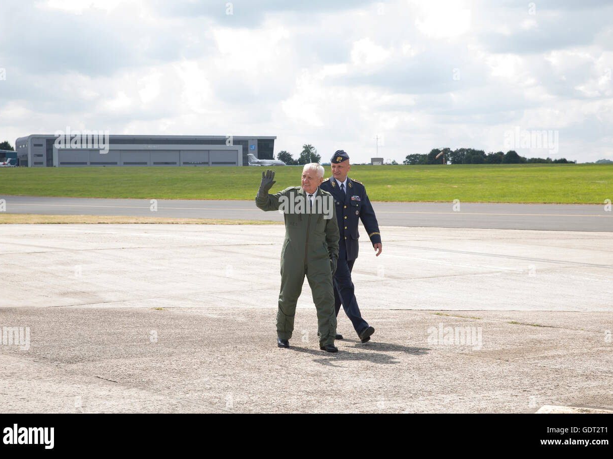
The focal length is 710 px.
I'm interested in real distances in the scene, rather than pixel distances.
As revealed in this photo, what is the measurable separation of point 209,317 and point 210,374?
2.81 m

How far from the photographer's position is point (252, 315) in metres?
8.85

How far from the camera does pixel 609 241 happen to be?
18430mm

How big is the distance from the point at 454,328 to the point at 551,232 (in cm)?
1440

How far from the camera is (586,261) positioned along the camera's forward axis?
14.2 meters

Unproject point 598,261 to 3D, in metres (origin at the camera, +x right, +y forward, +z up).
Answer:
(5.87, 14.26, -0.64)

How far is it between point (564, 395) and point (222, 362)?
2.86 m

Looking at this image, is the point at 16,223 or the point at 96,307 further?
the point at 16,223

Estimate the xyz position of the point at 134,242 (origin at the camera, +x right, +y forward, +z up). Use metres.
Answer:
(-4.10, 16.90, -0.30)

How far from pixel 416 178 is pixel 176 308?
52654 millimetres

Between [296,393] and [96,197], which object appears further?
[96,197]

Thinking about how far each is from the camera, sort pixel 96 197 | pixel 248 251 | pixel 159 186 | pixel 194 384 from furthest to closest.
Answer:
pixel 159 186 → pixel 96 197 → pixel 248 251 → pixel 194 384

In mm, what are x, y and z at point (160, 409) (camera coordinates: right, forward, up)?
(-993, 4811, -1226)

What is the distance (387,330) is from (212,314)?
2271 mm

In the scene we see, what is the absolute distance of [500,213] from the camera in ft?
98.0

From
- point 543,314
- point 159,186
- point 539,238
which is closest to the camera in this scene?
point 543,314

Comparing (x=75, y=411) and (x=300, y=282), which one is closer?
(x=75, y=411)

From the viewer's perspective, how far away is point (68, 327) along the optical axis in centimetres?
788

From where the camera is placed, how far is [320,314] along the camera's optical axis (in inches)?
274

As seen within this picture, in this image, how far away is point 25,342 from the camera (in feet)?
23.1

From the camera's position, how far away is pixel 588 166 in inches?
3006

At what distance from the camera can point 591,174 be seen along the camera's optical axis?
5806 centimetres
